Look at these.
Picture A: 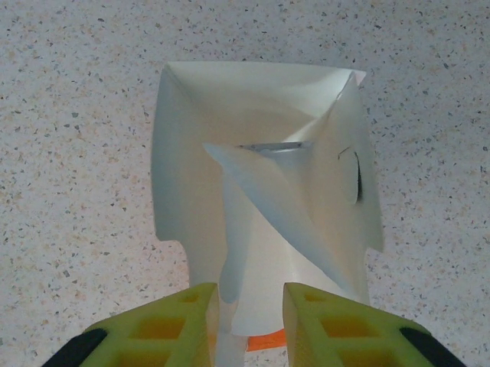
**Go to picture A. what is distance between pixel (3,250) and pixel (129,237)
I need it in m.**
0.082

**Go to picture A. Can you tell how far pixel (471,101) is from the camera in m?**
0.217

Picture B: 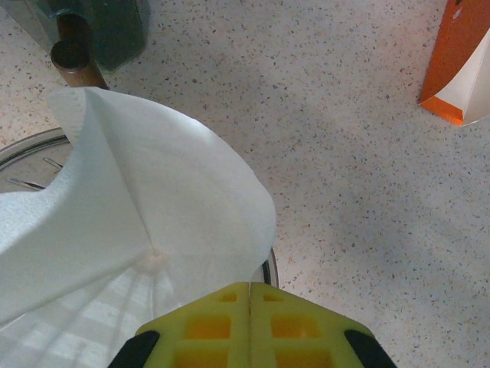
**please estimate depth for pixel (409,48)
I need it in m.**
0.290

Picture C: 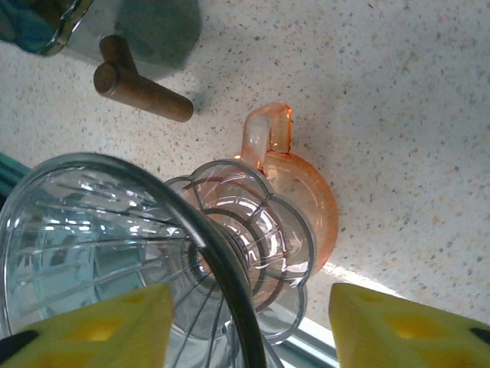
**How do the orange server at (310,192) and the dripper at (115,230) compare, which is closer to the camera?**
dripper

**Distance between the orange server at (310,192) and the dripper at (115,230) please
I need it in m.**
0.133

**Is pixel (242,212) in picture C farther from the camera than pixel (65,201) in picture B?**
yes

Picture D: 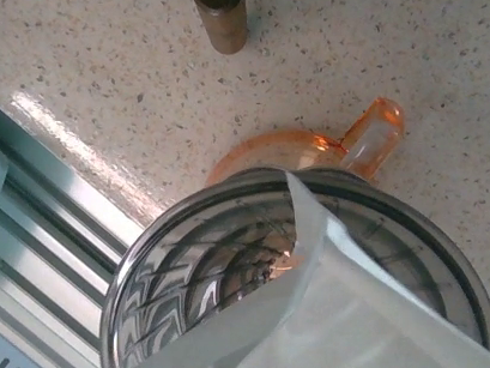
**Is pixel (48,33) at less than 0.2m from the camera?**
no

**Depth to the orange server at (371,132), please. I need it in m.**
0.201

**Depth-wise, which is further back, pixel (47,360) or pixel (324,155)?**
pixel (47,360)

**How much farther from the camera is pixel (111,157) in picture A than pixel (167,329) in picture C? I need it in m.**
0.115

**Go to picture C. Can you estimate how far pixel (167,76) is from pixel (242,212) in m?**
0.166

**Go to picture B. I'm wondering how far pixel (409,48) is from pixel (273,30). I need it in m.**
0.136

